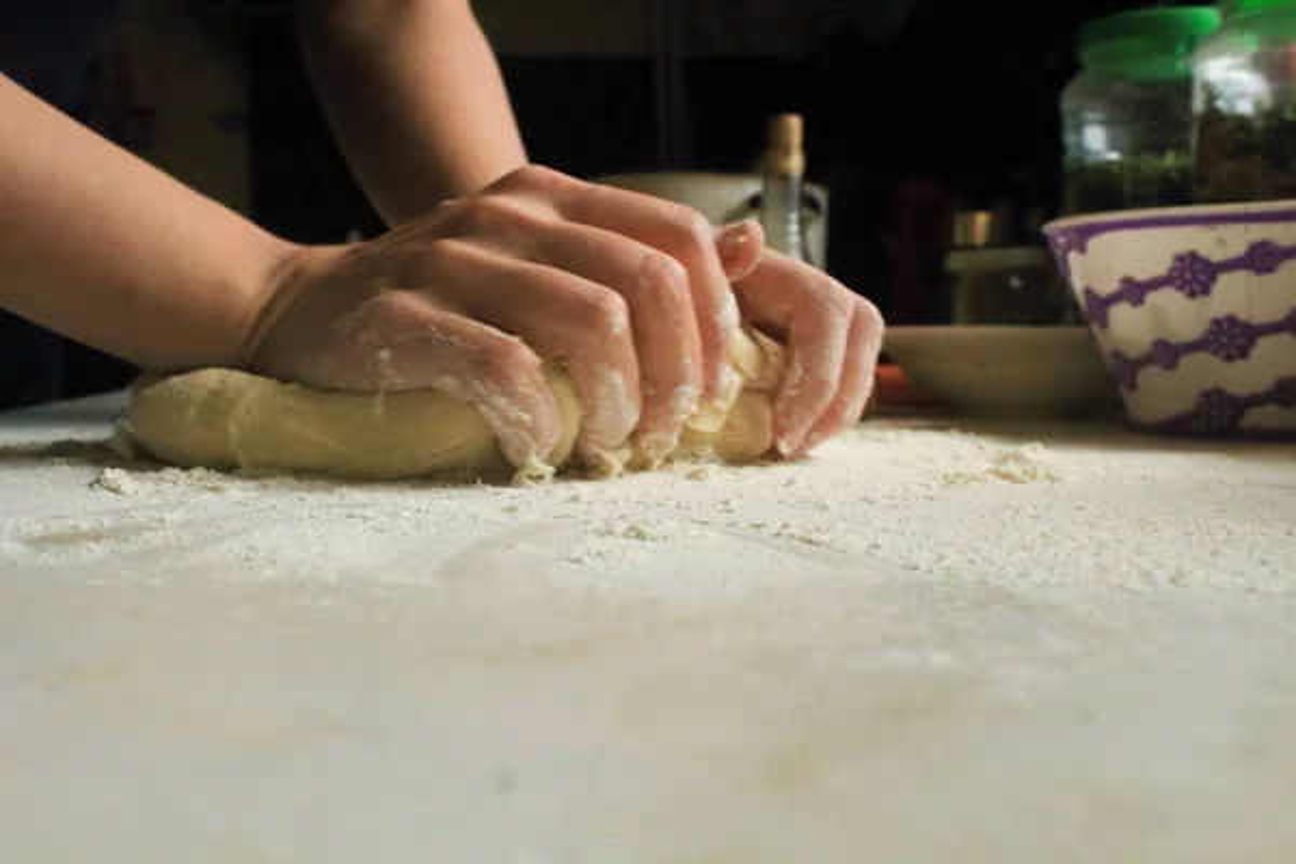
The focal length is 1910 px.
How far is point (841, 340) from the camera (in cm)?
67.1
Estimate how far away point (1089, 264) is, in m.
0.791
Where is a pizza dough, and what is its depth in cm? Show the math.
Pixel: (402, 422)
Opposite edges: (130, 428), (765, 415)
Size in the image = sqrt((765 - 130)^2 + (428 - 415)^2) = 635 px
Actual size: about 21.3 cm
Depth = focal length * actual size / size in the image = 1910 * 21.3 / 635 = 64.1 cm
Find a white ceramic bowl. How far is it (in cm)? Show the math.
Pixel: (1005, 368)
Opposite edges: (884, 348), (1111, 383)
Size in the image = sqrt((1111 - 884)^2 + (383 - 348)^2) = 230 px
Actual size: about 10.3 cm
Depth = focal length * actual size / size in the image = 1910 * 10.3 / 230 = 85.5 cm
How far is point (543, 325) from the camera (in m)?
0.615
